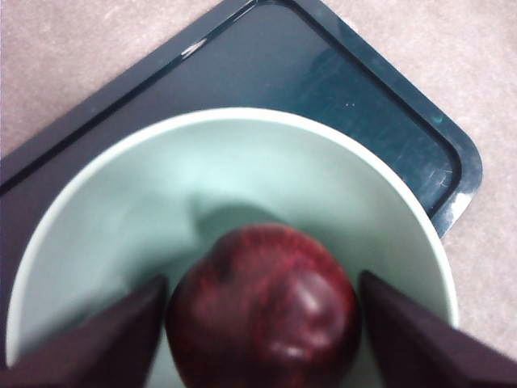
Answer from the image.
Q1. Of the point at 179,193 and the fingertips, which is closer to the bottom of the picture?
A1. The fingertips are nearer the bottom of the picture than the point at 179,193.

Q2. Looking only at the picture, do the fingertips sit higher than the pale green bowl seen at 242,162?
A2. No.

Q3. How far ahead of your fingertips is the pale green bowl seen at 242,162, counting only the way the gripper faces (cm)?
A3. Estimated 3.2 centimeters.

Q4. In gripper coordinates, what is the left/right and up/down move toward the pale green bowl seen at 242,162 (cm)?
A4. The gripper should go 0.9 centimeters to the left and 3.3 centimeters up.

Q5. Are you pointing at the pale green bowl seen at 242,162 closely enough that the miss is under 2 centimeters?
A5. no

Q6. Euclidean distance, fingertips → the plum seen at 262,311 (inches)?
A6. Roughly 1.3 inches.

